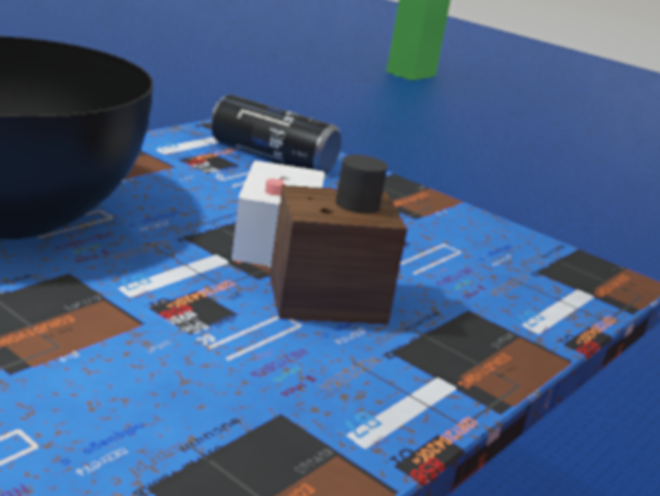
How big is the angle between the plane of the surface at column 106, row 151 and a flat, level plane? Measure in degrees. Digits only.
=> 83
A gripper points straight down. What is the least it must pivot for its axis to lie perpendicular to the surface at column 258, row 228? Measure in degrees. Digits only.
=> 90
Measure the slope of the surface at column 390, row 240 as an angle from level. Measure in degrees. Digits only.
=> 90
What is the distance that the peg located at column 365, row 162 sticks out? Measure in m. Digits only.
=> 0.032
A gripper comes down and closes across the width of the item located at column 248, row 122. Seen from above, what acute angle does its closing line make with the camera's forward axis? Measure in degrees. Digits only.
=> 28
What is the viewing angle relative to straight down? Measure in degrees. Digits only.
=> 65
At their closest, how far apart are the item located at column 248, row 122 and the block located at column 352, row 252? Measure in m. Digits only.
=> 0.211
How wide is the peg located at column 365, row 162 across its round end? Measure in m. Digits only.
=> 0.033
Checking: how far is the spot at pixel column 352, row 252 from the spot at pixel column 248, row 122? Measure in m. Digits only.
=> 0.333
